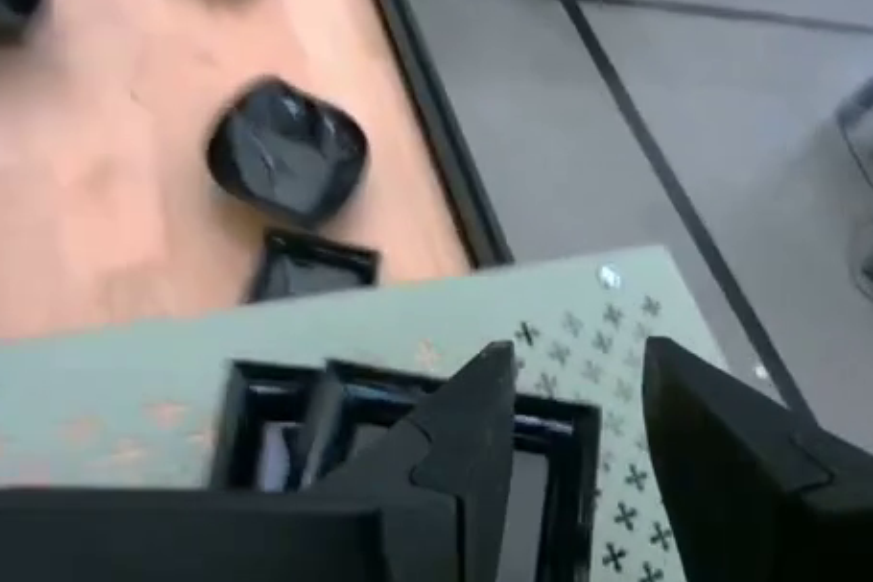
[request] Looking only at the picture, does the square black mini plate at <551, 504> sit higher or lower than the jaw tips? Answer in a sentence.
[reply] The square black mini plate at <551, 504> is lower in the picture.
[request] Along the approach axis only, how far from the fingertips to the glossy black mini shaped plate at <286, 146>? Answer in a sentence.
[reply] Depth-wise, along the approach, the glossy black mini shaped plate at <286, 146> lies in front of the fingers by 0.254 m.
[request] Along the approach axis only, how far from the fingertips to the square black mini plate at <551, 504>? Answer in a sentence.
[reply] Depth-wise, along the approach, the square black mini plate at <551, 504> lies in front of the fingers by 0.011 m.
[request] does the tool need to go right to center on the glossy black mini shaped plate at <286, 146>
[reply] no
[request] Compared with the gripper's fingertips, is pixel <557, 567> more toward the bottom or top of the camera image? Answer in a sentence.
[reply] Pixel <557, 567> is closer to the bottom edge than the gripper's fingertips.
